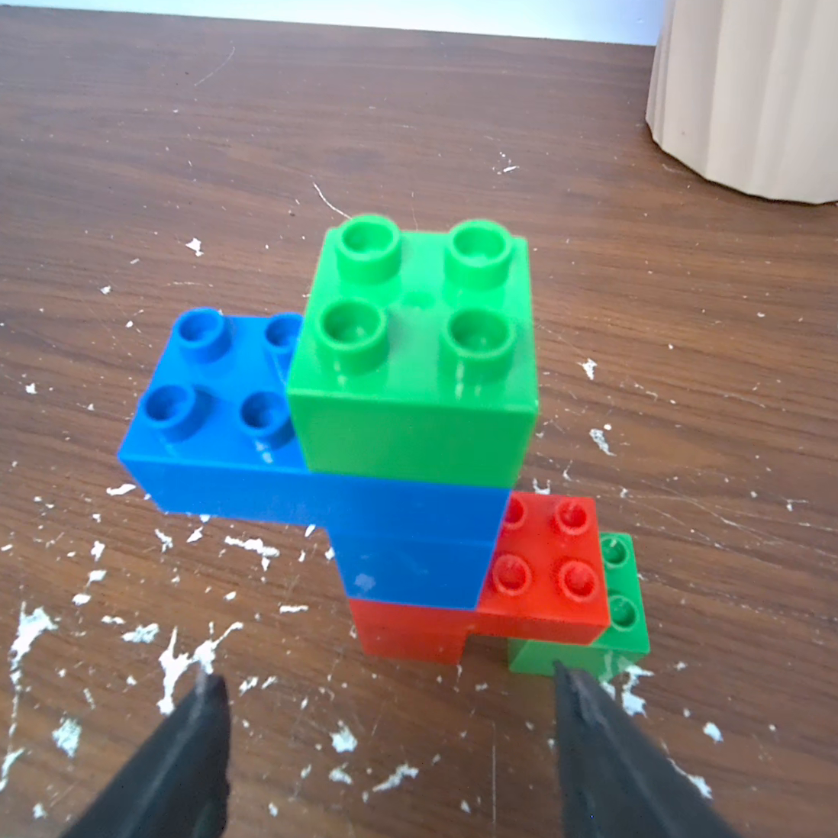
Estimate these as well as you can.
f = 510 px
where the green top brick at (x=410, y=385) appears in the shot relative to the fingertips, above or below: Above.
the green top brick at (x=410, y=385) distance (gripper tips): 6.0 centimeters.
